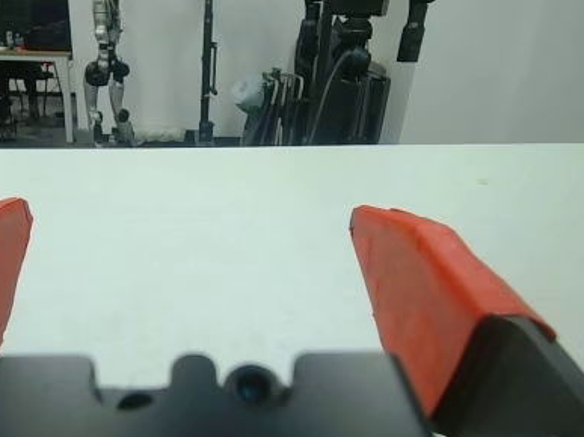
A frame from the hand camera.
Q: How far into the scene is the surface at column 115, row 131, counting from the camera? No need to be exact. Tell me briefly.
A: The surface at column 115, row 131 lies at roughly 2.41 meters from the camera.
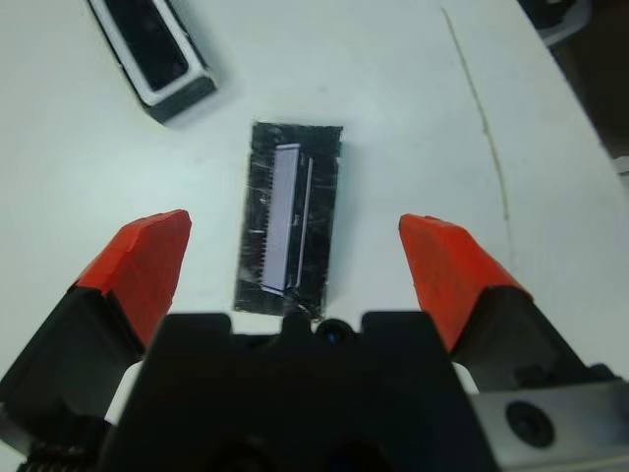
Q: How far into the scene is the lid at column 290, row 221, counting from the camera? No need to be exact. Tell me briefly.
A: The lid at column 290, row 221 lies at roughly 0.17 meters from the camera.
